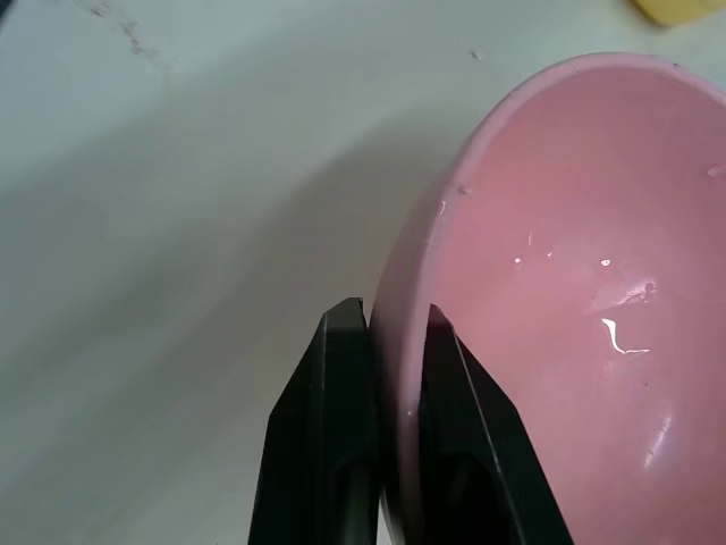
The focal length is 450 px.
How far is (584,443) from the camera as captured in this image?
0.485 feet

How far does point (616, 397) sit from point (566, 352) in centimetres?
2.6

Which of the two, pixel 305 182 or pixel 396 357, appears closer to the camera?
pixel 396 357

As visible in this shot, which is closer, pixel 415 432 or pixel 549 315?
pixel 415 432

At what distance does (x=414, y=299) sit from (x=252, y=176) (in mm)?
105

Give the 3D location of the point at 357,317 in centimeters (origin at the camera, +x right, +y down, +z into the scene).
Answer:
(0.0, 0.8, 7.5)

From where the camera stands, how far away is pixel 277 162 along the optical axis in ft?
0.511

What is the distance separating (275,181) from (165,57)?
2.15 inches

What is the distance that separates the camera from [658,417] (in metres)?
0.154

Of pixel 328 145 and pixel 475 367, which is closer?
pixel 475 367

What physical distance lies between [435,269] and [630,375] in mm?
124

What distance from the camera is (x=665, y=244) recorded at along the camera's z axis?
14.4cm

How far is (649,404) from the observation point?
153 millimetres

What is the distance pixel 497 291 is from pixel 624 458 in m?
0.079

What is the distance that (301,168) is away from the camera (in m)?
0.157

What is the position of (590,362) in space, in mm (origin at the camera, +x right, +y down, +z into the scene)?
(78, 30, 148)

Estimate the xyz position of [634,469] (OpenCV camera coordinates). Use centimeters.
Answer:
(9.5, 6.7, 15.1)

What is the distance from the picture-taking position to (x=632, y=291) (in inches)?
5.85

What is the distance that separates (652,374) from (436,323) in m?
0.121

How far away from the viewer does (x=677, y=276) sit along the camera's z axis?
0.484 feet

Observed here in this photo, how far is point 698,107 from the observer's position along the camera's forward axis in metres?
0.103
